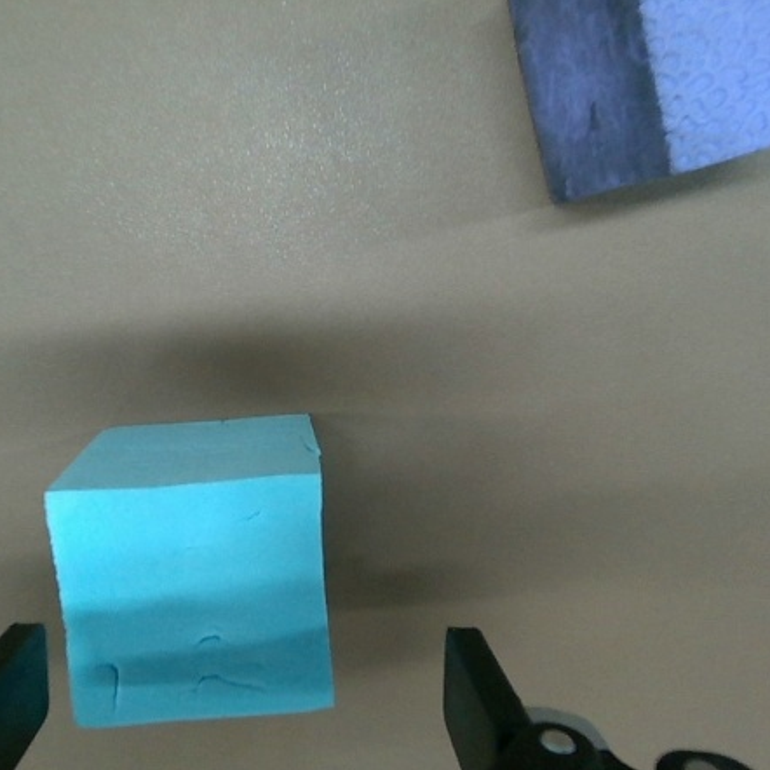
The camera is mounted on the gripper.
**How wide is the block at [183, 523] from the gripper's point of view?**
5.8 cm.

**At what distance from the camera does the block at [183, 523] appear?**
14.8 cm.

